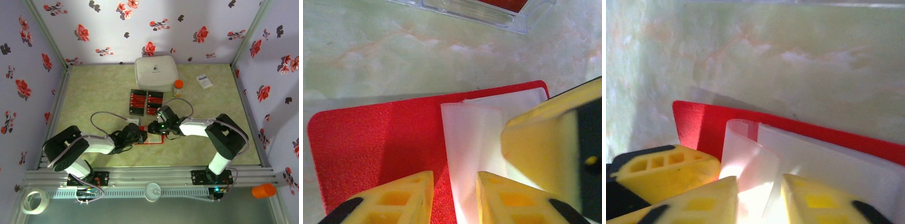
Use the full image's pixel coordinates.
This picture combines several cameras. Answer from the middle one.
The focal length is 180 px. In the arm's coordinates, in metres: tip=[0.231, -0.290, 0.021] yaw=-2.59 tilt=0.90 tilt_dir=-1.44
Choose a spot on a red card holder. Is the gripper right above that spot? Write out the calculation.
Red card holder: at (373, 140)
Going straight down, the gripper lands at: (448, 168)
Offset right in the picture ≈ -0.040 m
Offset up in the picture ≈ 0.013 m
Picture right, in the arm's axes = (cos(yaw), sin(yaw)) = (cos(-2.59), sin(-2.59)) = (-0.852, -0.524)
Picture up, in the arm's axes = (-sin(yaw), cos(yaw)) = (0.524, -0.852)
Move = offset right * picture right + offset up * picture up = -0.040 * (-0.852, -0.524) + 0.013 * (0.524, -0.852) = (0.041, 0.010) m
New position = tip + move = (0.231, -0.290) + (0.041, 0.010) = (0.272, -0.280) m
Distance to move = sqrt(0.041^2 + 0.010^2) = 0.042 m
Lined up (within 0.02 m)? 0.042 >= 0.02, so no
